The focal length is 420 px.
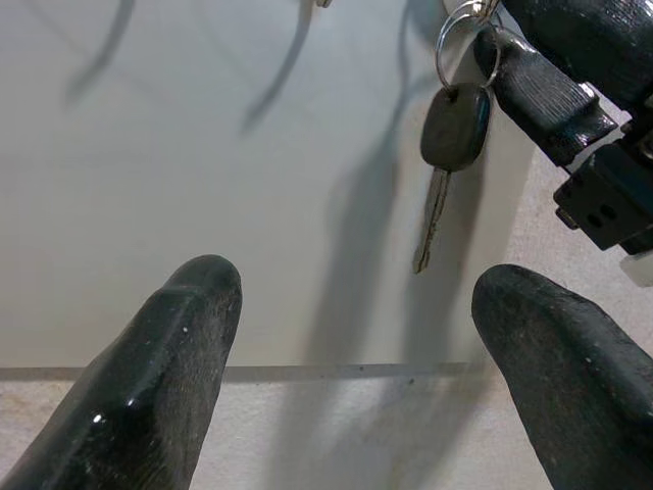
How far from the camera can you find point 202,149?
0.162 meters

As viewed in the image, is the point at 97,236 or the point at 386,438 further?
the point at 386,438

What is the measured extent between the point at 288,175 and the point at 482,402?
183mm

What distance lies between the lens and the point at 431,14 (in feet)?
0.579

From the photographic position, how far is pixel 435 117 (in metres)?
0.173

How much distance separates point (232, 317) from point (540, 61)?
153 millimetres

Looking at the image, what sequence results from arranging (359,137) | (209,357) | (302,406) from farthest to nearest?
(302,406) → (359,137) → (209,357)

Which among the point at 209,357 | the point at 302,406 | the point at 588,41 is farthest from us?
the point at 302,406

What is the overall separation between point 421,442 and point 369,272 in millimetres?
118

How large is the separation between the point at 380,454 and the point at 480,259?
0.126 metres

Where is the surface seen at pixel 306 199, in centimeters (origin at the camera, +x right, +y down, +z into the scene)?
(-1.0, -1.9, 18.3)

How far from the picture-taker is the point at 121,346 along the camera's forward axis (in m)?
0.063

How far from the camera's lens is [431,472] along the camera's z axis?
0.839 feet

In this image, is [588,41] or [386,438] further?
[386,438]

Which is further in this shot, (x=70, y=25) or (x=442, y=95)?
(x=442, y=95)

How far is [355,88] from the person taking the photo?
0.577ft

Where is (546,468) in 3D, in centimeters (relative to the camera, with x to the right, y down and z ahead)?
(3.9, 4.1, 7.5)

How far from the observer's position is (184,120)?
0.157 metres

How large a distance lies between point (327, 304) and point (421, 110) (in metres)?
0.102

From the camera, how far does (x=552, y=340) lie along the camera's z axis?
0.071m

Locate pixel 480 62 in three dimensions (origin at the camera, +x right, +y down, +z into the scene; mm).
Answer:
(66, -79, 180)

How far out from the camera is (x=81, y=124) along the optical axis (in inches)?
5.78

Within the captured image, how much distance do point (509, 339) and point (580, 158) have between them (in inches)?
4.21
